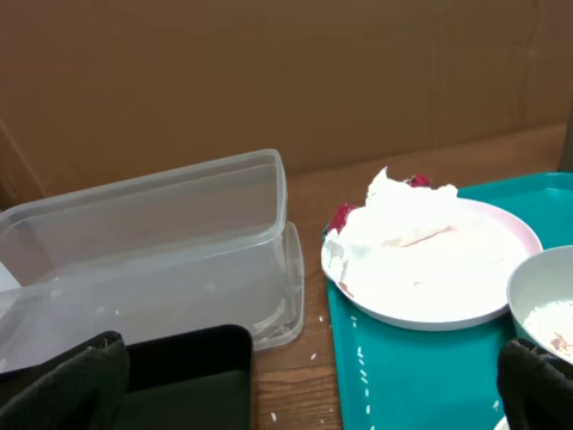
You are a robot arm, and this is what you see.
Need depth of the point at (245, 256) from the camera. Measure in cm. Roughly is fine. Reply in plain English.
Estimated at 28 cm.

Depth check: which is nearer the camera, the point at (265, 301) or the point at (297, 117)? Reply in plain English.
Pretty sure it's the point at (265, 301).

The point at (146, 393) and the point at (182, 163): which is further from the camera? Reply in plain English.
The point at (182, 163) lies farther out.

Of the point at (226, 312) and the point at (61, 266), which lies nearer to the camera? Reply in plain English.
The closer one is the point at (226, 312).

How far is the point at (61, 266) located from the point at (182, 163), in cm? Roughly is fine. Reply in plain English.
23 cm or so.

